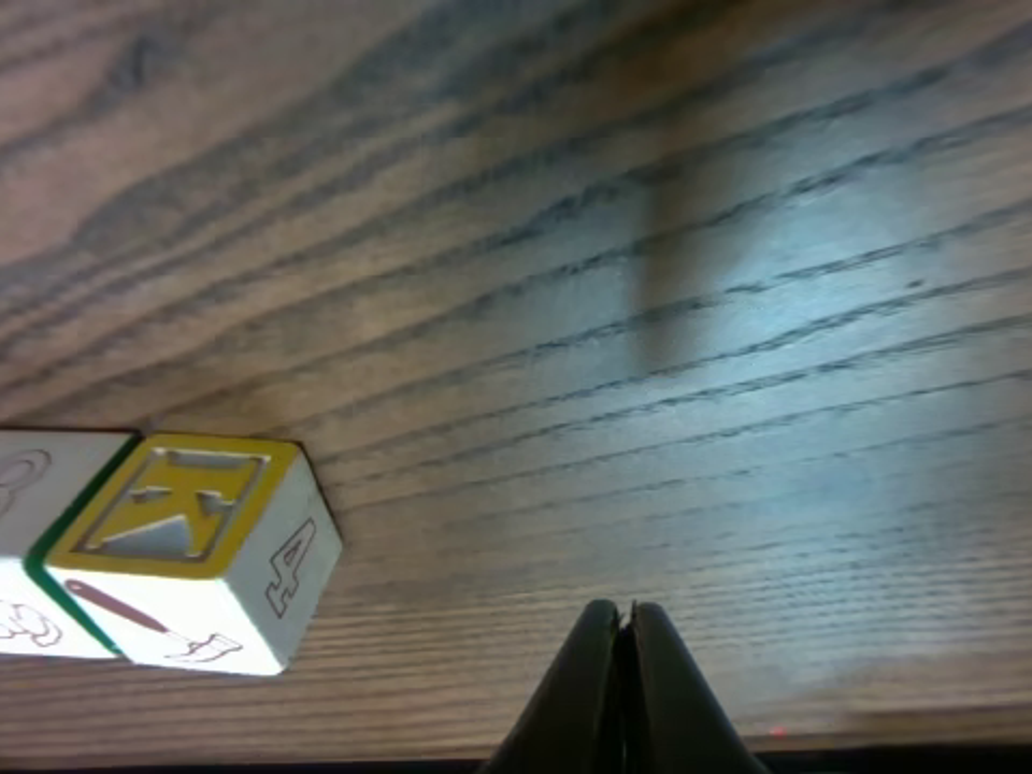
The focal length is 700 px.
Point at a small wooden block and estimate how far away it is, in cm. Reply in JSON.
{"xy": [194, 555], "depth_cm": 10.7}
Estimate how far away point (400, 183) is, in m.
0.092
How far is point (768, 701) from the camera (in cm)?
17.8
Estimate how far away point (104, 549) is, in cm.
10.8
